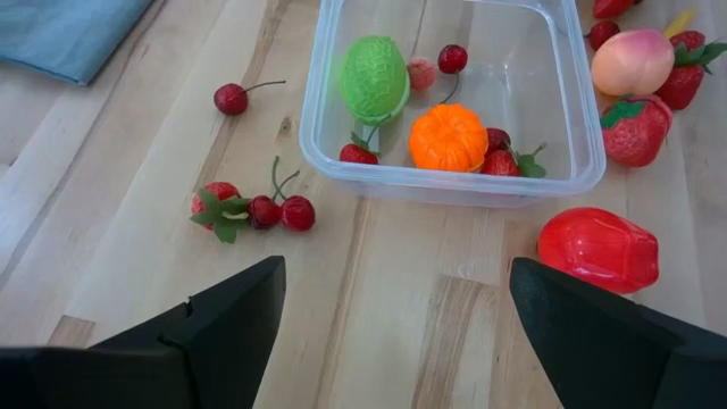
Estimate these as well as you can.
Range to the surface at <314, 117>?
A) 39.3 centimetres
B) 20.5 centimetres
B
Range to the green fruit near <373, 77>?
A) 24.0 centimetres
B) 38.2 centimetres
A
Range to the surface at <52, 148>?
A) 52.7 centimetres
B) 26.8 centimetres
B
